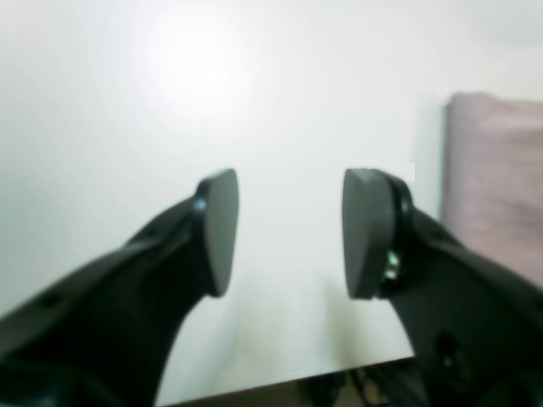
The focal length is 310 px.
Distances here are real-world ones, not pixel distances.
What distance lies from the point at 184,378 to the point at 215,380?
0.019m

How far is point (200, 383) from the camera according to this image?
202mm

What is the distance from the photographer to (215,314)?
20.4 cm

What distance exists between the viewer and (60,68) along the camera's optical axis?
0.198m

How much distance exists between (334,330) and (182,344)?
0.334 feet

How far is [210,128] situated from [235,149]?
2.1 centimetres

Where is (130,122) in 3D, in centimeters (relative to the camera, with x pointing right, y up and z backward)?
(-8.8, 5.1, -20.1)

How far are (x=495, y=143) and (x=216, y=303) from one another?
22.7cm

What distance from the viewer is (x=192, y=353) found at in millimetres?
202

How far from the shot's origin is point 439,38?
0.223 metres

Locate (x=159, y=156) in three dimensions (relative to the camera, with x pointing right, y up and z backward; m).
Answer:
(-0.071, 0.030, -0.202)

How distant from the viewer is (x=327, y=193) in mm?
213

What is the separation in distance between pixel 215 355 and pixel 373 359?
11.2 centimetres

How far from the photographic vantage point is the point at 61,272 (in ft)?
0.636

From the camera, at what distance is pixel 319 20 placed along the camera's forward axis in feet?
0.703

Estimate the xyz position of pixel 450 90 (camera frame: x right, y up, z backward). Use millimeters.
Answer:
(136, 86, -223)

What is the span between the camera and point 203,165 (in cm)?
20.5

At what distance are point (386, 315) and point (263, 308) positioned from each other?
0.089m
